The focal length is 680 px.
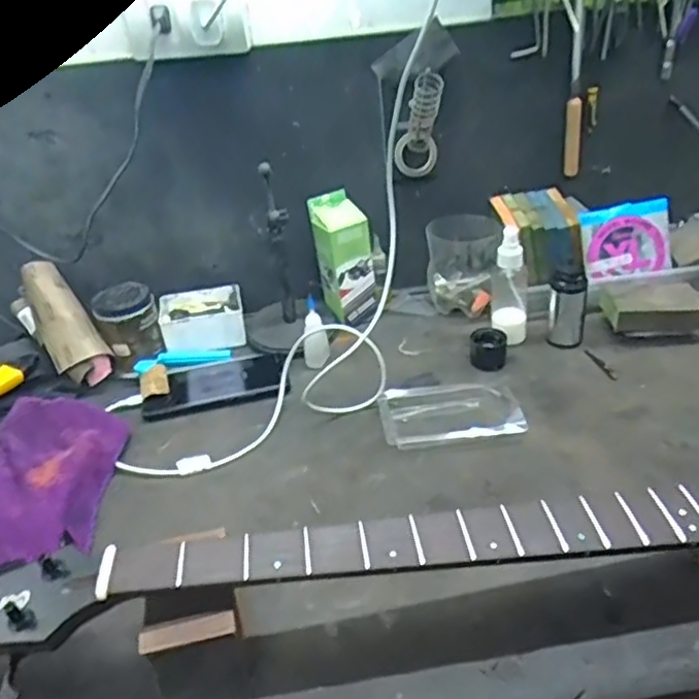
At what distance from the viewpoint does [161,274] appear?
0.853 m

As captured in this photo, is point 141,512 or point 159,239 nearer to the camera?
point 141,512

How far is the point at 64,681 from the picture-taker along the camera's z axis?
48.3 centimetres

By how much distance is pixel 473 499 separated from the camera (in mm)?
603

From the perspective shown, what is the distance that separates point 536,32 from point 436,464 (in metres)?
0.490

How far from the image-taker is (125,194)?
2.623ft

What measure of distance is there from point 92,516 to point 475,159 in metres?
0.587

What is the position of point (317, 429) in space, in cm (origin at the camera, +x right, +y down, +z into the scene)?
(-3.3, 8.2, 69.7)

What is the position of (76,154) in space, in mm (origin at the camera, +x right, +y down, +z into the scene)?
(-315, -226, 786)

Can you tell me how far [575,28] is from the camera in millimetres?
741

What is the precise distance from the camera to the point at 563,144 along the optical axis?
82.8 cm

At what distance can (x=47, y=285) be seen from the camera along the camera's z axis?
80.3 centimetres

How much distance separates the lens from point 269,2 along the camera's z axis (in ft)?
2.369

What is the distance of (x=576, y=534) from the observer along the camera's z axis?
49.1 centimetres

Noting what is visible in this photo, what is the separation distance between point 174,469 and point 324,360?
0.744 ft

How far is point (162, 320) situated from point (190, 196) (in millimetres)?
153

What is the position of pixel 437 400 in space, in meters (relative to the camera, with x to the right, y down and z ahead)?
(0.093, 0.054, 0.716)

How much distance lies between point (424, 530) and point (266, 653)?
145 millimetres

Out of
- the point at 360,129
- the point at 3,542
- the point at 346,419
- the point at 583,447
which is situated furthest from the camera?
the point at 360,129

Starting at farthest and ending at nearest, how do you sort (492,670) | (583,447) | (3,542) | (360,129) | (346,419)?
1. (360,129)
2. (346,419)
3. (583,447)
4. (3,542)
5. (492,670)

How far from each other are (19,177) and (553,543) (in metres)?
0.694

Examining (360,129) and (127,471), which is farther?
(360,129)

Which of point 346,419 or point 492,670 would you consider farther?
point 346,419
